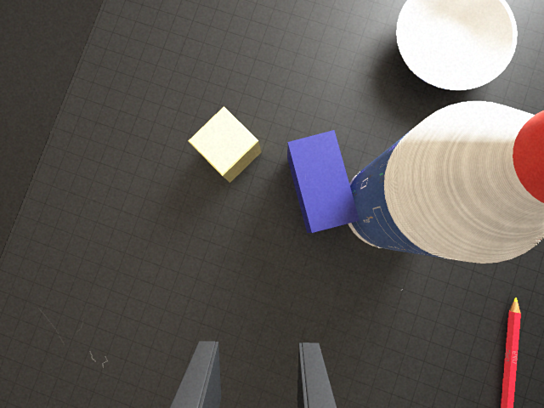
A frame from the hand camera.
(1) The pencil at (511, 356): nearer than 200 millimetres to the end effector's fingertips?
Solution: no
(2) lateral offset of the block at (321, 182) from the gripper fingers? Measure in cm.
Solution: It comes to 3.4 centimetres right.
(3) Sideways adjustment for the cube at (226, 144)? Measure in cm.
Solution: 3.1 centimetres left.
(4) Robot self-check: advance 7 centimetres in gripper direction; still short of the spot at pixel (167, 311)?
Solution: yes
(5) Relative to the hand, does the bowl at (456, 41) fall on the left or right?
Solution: Pretty sure it's right.
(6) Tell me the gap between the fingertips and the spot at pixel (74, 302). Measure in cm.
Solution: The fingertips are 23.2 centimetres from the spot at pixel (74, 302).
